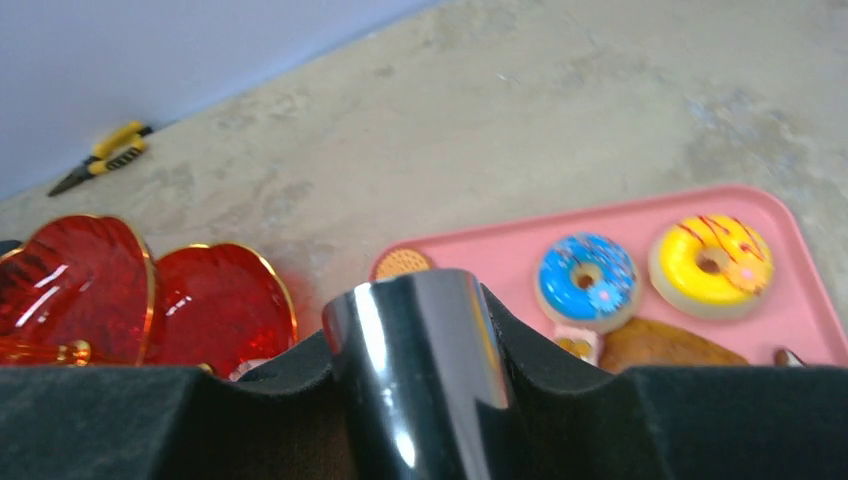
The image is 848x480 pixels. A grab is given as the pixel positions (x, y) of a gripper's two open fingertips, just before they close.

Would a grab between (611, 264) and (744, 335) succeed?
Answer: No

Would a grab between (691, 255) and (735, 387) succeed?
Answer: No

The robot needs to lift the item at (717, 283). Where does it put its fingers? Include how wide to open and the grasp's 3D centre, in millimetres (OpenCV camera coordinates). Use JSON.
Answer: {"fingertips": [[639, 242], [776, 313]], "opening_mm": 90, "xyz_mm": [180, 19, 288]}

